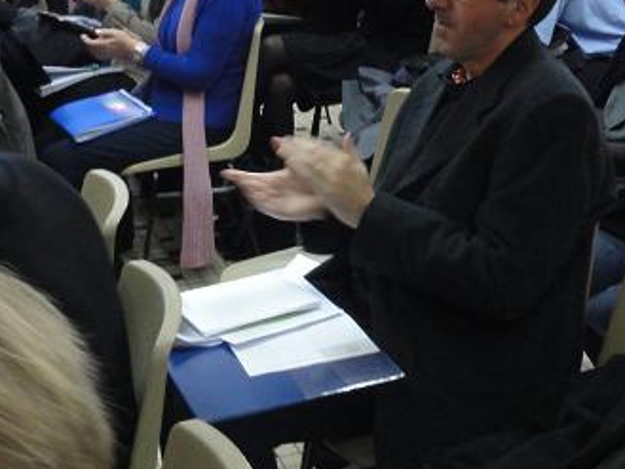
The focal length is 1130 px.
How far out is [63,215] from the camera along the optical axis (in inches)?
69.4

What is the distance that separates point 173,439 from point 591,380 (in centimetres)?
78

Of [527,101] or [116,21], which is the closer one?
[527,101]

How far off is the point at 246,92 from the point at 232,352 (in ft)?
6.42

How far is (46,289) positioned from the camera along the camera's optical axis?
169cm

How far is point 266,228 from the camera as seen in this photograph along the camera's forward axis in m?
4.13

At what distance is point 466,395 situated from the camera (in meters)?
1.97

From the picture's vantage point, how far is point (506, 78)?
198 centimetres

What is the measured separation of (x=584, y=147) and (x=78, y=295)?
2.78 ft

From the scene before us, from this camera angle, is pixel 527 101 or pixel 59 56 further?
pixel 59 56

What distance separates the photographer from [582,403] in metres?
1.84

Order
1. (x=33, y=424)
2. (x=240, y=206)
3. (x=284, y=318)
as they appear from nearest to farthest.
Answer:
(x=33, y=424), (x=284, y=318), (x=240, y=206)

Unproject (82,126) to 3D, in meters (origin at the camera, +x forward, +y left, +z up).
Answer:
(3.71, 0.74, 0.35)

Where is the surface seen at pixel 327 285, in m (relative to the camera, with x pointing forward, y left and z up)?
(2.36, -0.03, -0.11)

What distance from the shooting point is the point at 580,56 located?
150 inches

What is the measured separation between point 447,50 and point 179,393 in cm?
79

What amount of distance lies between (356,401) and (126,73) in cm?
263

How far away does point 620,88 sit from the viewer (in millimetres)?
3028

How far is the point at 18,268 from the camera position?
1.68m

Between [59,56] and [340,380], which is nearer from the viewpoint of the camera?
[340,380]

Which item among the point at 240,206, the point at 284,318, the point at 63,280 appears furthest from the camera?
the point at 240,206

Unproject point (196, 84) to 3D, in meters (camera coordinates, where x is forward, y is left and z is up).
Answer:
(3.74, 0.38, 0.50)

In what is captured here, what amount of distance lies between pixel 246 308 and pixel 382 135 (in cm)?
107
